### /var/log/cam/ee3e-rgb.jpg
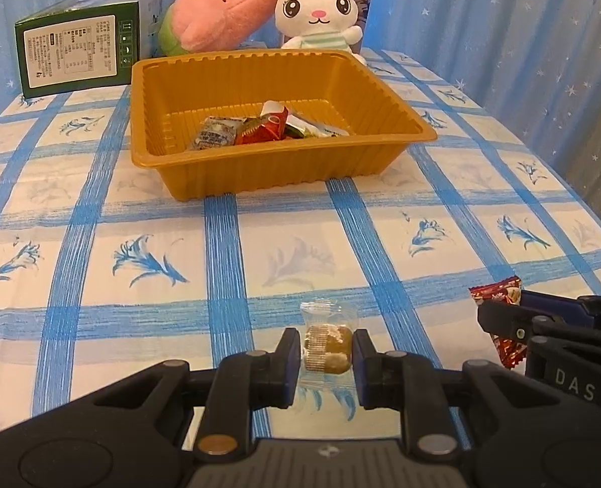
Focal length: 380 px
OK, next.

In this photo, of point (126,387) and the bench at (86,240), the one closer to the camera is point (126,387).
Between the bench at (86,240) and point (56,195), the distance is eight centimetres.
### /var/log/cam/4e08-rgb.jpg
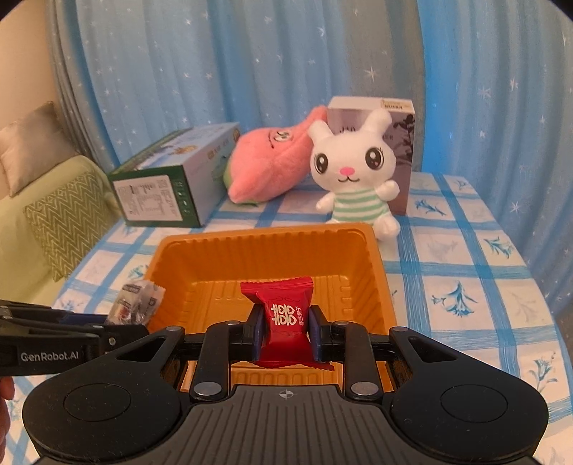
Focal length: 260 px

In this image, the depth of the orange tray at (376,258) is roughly twenty-seven centimetres.
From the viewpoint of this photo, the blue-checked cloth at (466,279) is thirty centimetres away.
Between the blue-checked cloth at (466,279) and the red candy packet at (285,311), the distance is thirty centimetres.
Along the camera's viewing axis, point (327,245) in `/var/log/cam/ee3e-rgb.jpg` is thirty centimetres out.
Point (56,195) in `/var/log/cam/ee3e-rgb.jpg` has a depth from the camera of thirty centimetres.
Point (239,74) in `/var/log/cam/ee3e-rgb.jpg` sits forty-one centimetres from the camera.
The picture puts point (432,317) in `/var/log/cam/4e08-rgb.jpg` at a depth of twenty-seven centimetres.
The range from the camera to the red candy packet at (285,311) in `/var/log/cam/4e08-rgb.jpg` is thirteen centimetres.
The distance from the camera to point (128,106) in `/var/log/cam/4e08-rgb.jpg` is eighty-six centimetres.
